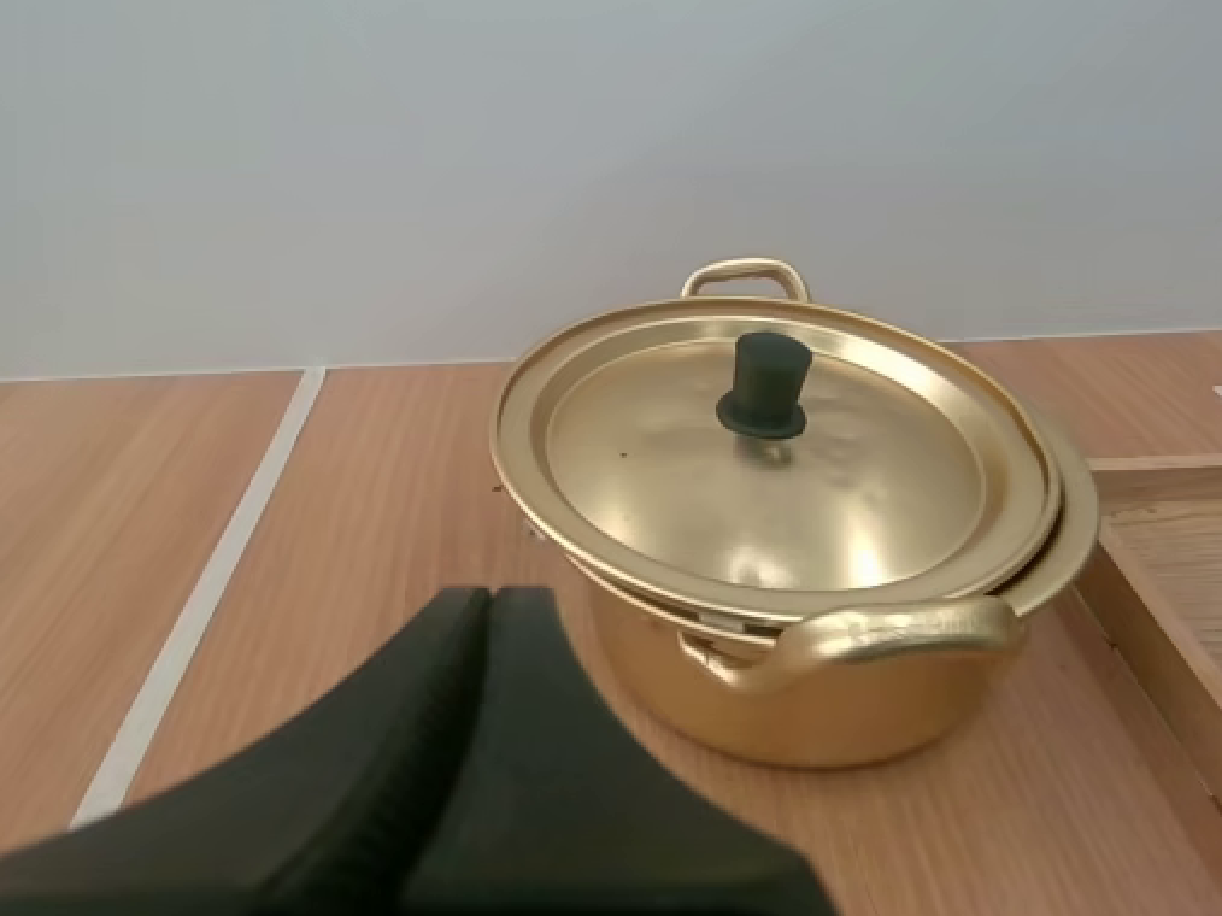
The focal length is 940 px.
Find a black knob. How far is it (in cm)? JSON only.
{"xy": [765, 384], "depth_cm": 27.4}
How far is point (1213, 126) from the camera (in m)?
0.444
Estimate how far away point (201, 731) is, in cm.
29.0
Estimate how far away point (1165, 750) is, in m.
0.270
